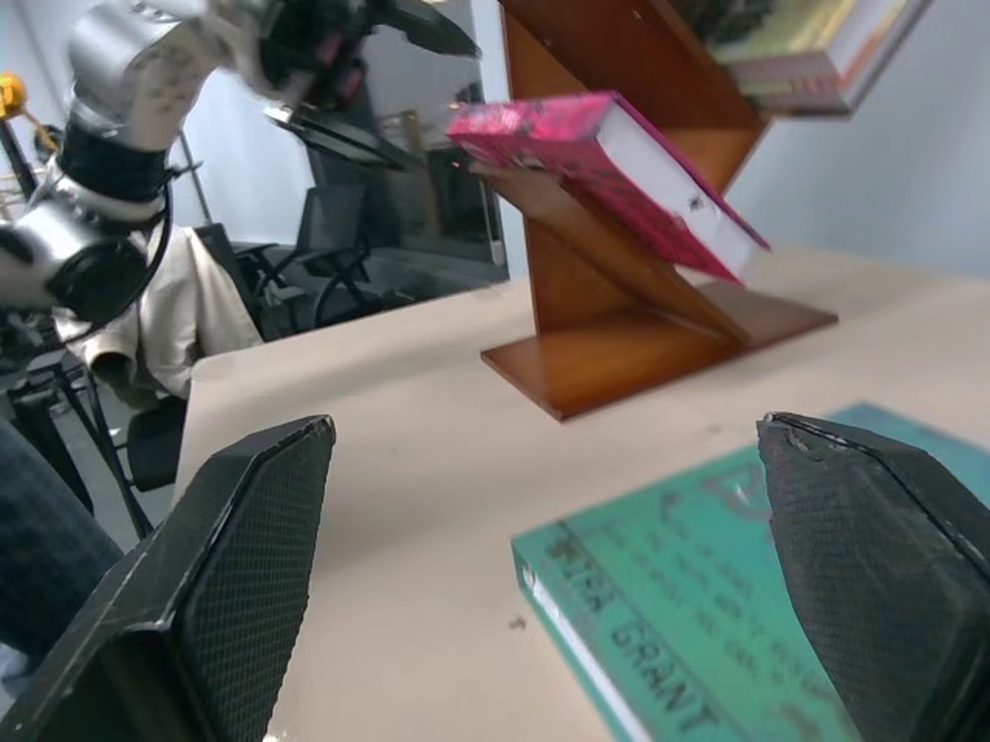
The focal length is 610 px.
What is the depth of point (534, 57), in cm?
53.5
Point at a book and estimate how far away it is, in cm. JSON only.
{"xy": [590, 139], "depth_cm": 33.1}
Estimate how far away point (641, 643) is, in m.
0.229
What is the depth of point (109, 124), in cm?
37.5
